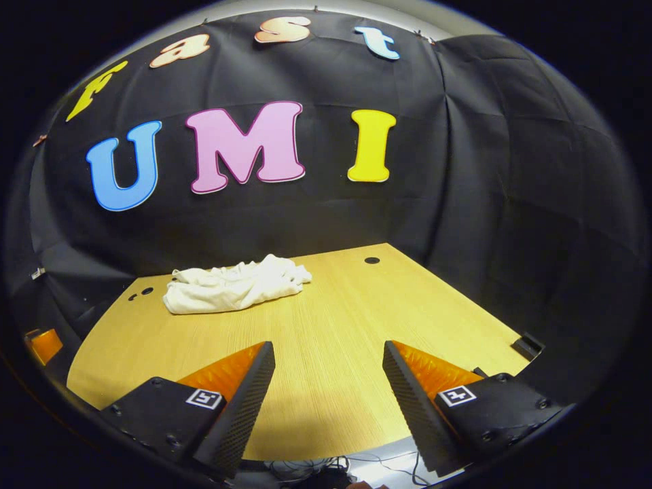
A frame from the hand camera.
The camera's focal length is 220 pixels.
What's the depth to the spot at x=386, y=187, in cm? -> 77.5
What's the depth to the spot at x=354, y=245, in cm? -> 86.5
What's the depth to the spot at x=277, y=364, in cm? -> 36.6
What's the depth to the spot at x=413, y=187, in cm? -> 80.3
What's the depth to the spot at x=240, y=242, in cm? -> 73.2
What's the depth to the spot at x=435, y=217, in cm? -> 88.8
